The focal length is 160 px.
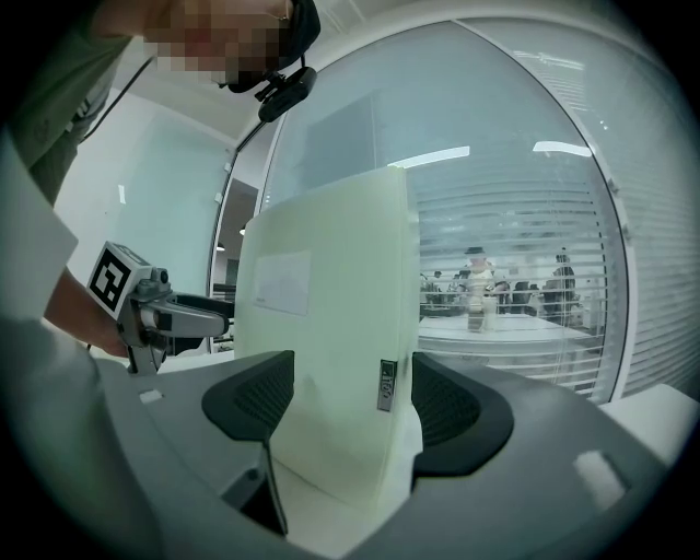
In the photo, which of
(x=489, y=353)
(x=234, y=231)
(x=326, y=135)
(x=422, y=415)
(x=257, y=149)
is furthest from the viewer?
(x=234, y=231)

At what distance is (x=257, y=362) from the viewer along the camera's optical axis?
66 millimetres

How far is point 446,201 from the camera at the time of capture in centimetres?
29.5

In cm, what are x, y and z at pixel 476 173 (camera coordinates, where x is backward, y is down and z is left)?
(-26.0, -20.8, -25.6)

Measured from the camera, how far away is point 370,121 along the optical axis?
1.332 ft

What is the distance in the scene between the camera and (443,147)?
29.5 centimetres

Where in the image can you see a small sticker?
(387, 386)

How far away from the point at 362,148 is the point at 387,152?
8.9cm

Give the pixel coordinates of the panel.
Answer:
(328, 317)

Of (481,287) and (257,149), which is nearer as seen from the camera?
(481,287)

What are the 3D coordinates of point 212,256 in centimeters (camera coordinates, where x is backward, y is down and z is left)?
(-113.5, -15.2, 115.6)

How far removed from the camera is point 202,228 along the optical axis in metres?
1.060

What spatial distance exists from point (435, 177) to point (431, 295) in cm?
25.4

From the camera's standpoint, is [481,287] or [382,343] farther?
[481,287]

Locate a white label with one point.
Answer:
(282, 283)

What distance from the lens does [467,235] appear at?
0.273 m

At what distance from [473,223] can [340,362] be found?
0.334 metres

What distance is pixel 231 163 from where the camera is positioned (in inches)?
46.71

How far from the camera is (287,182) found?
58.0 cm

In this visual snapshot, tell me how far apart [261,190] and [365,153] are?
1.683 ft
